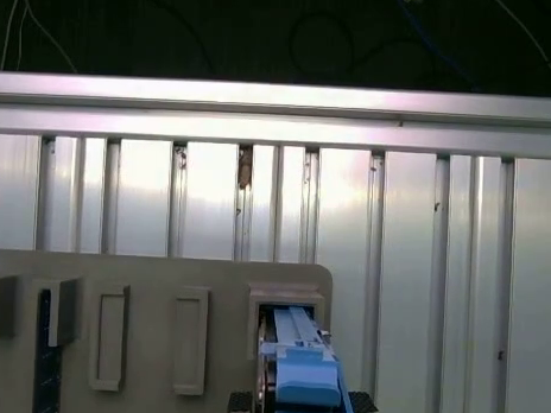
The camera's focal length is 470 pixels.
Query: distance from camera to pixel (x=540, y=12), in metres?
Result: 1.158 m
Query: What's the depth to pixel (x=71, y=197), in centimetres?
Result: 28.4 cm
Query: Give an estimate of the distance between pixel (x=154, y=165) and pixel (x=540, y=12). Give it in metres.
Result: 1.207 m
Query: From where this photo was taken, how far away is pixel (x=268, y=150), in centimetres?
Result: 28.9 cm
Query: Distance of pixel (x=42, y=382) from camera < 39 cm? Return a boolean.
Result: True
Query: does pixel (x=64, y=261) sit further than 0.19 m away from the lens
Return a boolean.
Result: True
